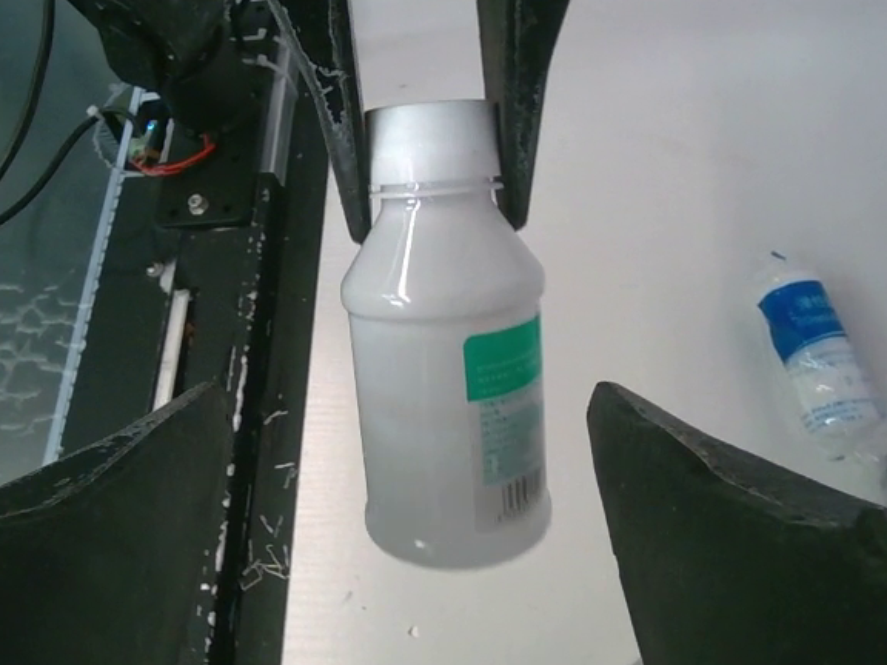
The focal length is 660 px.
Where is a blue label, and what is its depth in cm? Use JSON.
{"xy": [796, 310], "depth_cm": 33.3}
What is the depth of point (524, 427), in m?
0.14
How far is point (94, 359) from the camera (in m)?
0.43
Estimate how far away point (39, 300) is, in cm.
45.8
